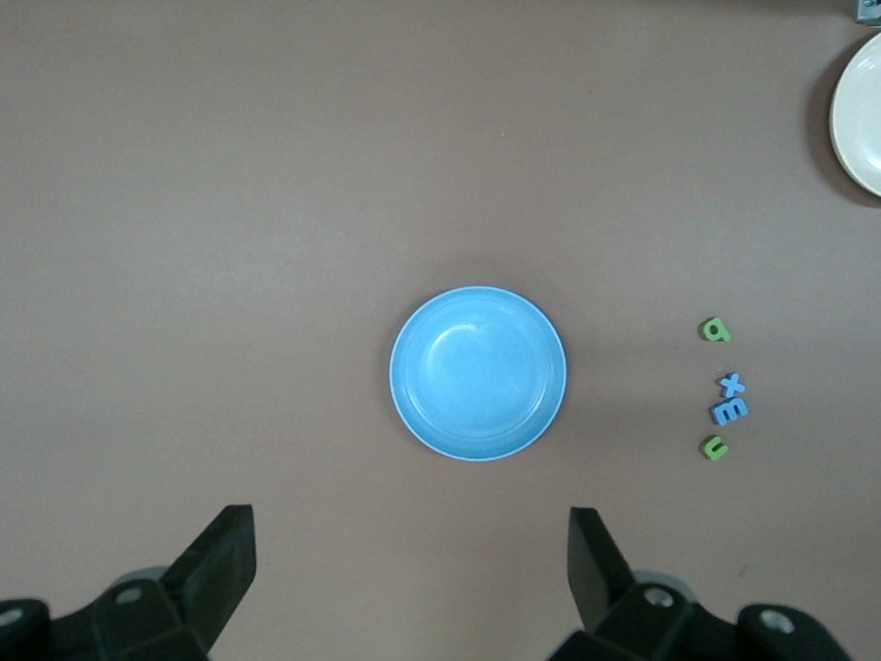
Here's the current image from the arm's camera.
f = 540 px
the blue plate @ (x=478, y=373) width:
8.0 in
